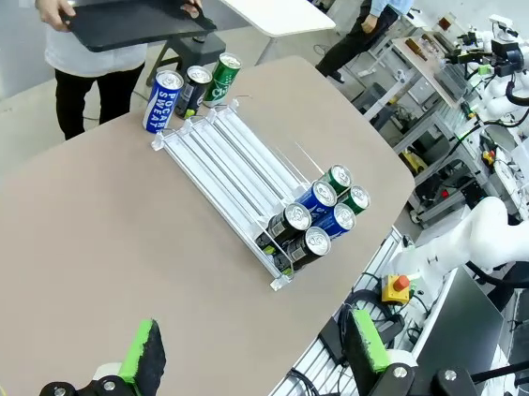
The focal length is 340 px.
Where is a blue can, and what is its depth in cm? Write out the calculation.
Position in the image: (319, 199)
Opposite edges: (309, 189), (328, 210)
Size in the image = √((328 − 309)² + (210 − 189)²) = 28 px
Actual size ≈ 5.1 cm
Distance from the camera = focal length × actual size / size in the image = 340 × 5.1 / 28 = 61.9 cm
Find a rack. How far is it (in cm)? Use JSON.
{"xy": [246, 177], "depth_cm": 71.4}
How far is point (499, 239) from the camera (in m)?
0.654
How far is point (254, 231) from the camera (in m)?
0.668
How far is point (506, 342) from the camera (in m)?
2.387
